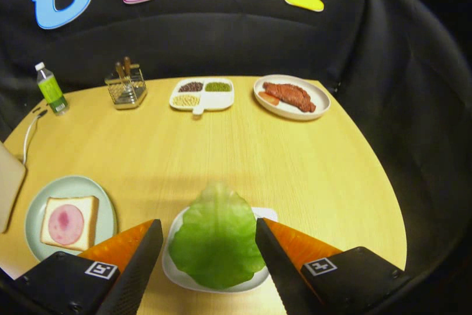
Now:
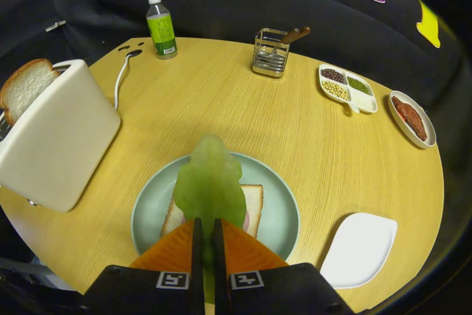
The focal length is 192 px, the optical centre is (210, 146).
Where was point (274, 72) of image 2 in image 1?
[131, 104]
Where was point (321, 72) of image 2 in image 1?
[177, 88]
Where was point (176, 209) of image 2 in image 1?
[44, 224]
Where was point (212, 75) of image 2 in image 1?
[85, 120]
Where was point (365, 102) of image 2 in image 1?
[220, 100]
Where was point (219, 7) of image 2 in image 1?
[95, 57]
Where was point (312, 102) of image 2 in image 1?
[161, 119]
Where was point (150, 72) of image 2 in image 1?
[48, 128]
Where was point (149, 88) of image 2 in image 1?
[45, 141]
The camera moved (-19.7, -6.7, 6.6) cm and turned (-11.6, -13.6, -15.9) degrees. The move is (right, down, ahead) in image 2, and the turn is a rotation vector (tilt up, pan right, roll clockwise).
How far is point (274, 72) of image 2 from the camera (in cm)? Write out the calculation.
In image 1: (131, 104)
Lens distortion: too large to triangulate
Depth ≈ 39.7 cm
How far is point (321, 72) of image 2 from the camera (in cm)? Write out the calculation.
In image 1: (177, 88)
Lens distortion: too large to triangulate
Depth ≈ 40.8 cm
